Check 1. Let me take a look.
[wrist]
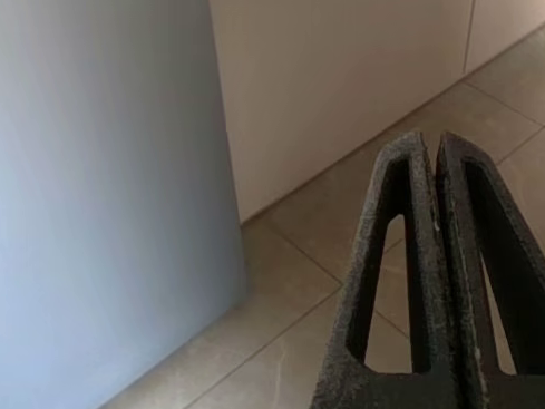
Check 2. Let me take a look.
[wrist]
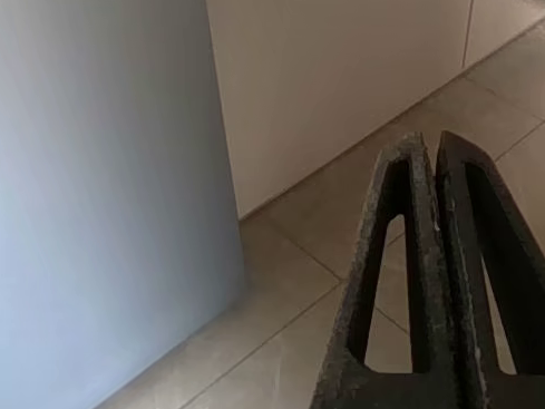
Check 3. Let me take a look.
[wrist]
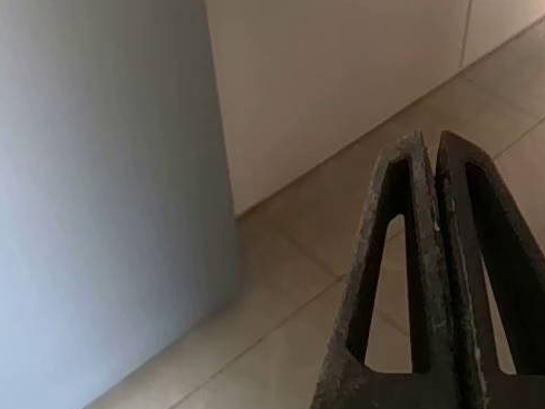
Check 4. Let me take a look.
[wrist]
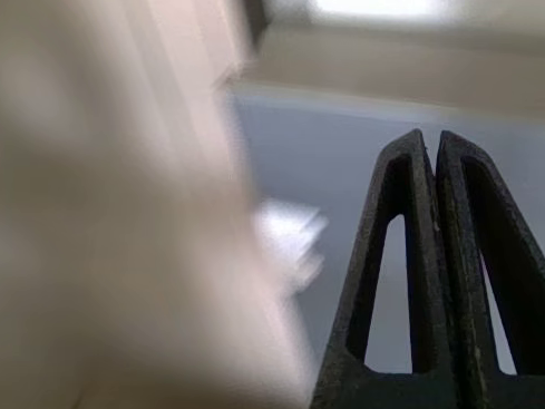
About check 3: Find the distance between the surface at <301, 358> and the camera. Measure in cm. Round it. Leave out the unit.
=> 111
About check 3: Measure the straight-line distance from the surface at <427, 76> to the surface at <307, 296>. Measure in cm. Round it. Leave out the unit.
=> 49
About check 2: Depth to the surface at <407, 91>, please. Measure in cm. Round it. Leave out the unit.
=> 132
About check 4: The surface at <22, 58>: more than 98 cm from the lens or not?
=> nope
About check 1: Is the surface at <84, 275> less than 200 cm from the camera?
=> yep
